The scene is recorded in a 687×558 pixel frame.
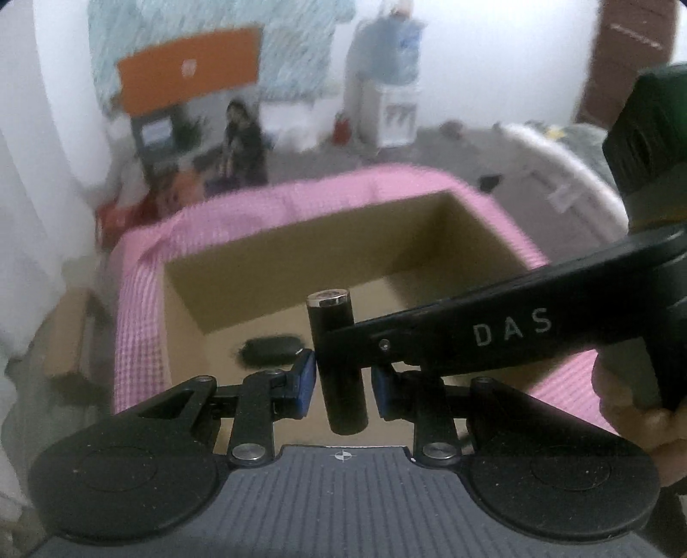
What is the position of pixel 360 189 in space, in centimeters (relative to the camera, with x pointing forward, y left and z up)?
(50.3, -1.9, 15.4)

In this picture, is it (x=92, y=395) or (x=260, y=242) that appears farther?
(x=92, y=395)

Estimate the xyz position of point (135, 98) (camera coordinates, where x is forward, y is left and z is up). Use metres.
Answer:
(0.687, 0.627, 0.552)

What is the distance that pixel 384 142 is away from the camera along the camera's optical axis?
5.292 ft

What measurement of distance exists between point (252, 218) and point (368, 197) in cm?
17.8

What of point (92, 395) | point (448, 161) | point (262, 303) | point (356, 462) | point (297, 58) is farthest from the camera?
point (448, 161)

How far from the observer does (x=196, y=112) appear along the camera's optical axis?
835mm

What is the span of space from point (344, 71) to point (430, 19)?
594 mm

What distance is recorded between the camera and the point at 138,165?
1.212m

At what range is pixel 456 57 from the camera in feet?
4.992

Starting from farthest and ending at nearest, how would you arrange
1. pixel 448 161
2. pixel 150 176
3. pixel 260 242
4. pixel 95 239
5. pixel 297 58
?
pixel 448 161 → pixel 297 58 → pixel 95 239 → pixel 150 176 → pixel 260 242

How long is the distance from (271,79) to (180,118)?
76.2 cm

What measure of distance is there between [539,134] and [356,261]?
640 millimetres

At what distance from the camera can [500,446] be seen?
0.201 ft

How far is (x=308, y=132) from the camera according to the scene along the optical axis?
1557 mm

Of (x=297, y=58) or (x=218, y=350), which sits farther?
(x=297, y=58)

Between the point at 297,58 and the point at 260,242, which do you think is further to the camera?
the point at 297,58

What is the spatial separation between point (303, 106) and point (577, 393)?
1.715 metres

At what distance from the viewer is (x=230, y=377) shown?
11.95 inches

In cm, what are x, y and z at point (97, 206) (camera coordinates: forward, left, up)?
(102.8, 104.4, 33.1)

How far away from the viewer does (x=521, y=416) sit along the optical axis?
2.78 inches

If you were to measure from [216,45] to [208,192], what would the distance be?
0.527 m

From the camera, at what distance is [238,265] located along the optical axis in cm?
29.6
